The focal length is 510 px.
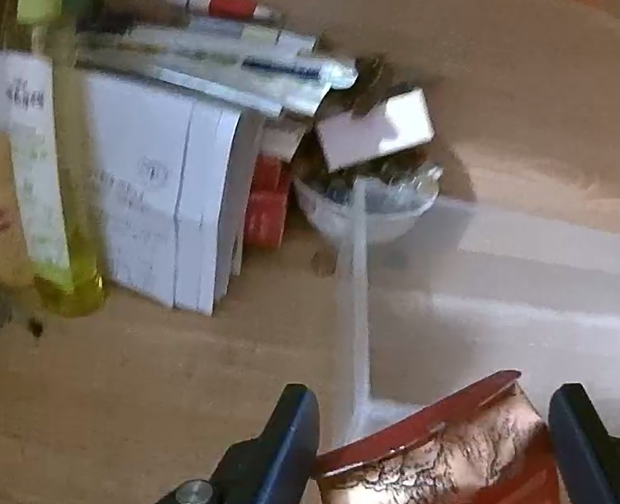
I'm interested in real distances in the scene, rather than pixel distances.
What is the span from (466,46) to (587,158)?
0.507ft

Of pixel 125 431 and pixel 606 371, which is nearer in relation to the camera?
pixel 125 431

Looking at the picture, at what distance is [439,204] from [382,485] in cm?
23.5

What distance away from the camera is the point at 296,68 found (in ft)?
0.91

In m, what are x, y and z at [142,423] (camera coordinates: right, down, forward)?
(-0.092, 0.087, 0.248)

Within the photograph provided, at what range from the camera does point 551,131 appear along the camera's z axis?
0.39 m

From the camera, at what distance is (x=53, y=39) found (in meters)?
0.20

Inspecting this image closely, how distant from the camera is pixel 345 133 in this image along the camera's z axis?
32.6 cm

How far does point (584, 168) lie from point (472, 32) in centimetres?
16.6

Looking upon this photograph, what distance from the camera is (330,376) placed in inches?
11.36

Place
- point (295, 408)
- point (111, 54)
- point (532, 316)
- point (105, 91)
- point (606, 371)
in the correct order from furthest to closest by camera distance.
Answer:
1. point (532, 316)
2. point (606, 371)
3. point (111, 54)
4. point (105, 91)
5. point (295, 408)

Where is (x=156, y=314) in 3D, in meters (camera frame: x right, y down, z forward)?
(-0.098, 0.037, 0.307)

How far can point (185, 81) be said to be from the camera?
25.3 cm

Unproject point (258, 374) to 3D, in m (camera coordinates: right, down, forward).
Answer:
(-0.031, 0.069, 0.283)

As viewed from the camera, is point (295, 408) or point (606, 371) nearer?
point (295, 408)

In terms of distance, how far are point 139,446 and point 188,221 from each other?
0.12 metres

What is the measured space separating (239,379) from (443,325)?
0.14 m

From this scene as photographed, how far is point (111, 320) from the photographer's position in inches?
11.69

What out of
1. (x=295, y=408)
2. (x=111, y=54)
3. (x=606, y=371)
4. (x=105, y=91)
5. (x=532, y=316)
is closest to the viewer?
(x=295, y=408)

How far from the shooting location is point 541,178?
41.4 centimetres

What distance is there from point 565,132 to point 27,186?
1.314 feet

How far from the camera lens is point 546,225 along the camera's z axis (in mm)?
309

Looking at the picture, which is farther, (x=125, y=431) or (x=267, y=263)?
(x=267, y=263)
